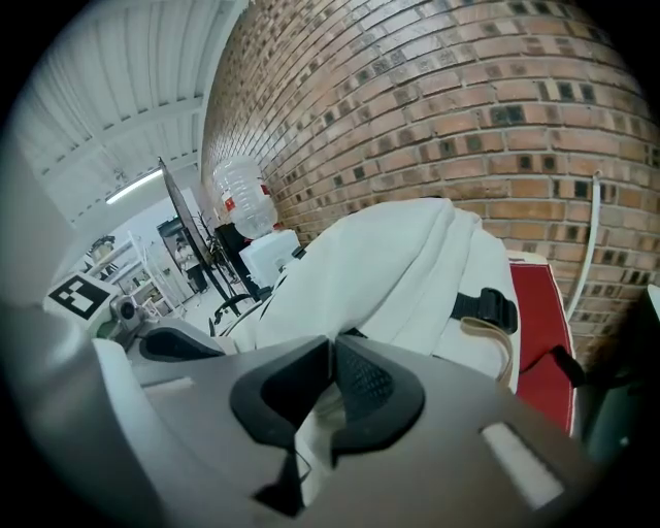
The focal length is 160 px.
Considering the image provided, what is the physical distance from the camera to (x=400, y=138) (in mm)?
373

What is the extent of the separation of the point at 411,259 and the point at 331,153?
1.947 ft

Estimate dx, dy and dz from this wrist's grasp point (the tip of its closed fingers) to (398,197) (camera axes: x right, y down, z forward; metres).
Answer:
(0.225, -0.264, 0.377)

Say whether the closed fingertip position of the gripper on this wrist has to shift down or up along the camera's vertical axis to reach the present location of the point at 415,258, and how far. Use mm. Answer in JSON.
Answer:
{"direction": "up", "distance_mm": 55}

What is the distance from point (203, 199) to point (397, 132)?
162.10 inches

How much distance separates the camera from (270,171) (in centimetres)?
86.6

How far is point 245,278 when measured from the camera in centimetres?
118.1

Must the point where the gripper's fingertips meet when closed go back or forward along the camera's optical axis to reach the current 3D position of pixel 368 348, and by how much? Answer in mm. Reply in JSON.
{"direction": "back", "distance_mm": 23}

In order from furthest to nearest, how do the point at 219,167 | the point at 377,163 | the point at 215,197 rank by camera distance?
1. the point at 215,197
2. the point at 219,167
3. the point at 377,163

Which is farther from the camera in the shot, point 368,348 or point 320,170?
point 320,170

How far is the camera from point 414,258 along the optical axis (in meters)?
0.140

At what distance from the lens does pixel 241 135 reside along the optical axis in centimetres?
86.4

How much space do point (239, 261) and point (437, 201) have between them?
1.343 meters

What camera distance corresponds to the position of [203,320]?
2.009 m

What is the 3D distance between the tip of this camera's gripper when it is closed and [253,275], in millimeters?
865

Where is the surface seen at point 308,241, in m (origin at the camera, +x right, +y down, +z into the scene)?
(-0.160, -0.117, 0.992)

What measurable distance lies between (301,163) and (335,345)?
79.2 centimetres

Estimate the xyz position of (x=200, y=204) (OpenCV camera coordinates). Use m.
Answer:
(-3.024, -1.255, 2.800)

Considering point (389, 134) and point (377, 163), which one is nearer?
point (389, 134)

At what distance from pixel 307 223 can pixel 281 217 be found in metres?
0.301

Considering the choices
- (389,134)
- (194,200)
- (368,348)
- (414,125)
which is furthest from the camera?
(194,200)

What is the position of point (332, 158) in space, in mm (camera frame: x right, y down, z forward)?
(-5, -407, 560)

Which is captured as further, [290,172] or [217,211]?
[217,211]

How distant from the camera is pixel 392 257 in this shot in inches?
5.68

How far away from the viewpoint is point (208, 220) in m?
2.817

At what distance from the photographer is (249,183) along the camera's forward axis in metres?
0.676

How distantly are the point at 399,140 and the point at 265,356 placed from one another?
1.838 feet
